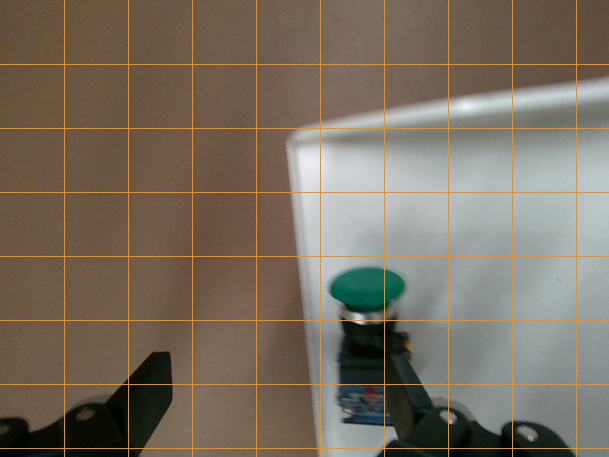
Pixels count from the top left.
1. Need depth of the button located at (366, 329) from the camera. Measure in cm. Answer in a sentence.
It's 17.9 centimeters away.
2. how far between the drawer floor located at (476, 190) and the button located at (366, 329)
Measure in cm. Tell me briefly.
Somewhere around 8.9 centimeters.
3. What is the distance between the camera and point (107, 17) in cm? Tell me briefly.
Depth: 28.3 centimeters.
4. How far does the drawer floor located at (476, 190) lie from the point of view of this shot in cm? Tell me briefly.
Roughly 18.6 centimeters from the viewpoint.
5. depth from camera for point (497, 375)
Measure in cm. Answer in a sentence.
Its depth is about 20.0 centimeters.
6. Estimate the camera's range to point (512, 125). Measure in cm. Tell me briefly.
17.6 centimeters, roughly.
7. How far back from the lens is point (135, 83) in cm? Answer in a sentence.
Point (135, 83) sits about 29.0 centimeters away.
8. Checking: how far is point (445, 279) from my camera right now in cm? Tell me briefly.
Roughly 19.8 centimeters.
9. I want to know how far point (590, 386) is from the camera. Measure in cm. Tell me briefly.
18.9 centimeters from the camera.
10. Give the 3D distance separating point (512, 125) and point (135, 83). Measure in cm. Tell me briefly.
Roughly 26.9 centimeters in a straight line.
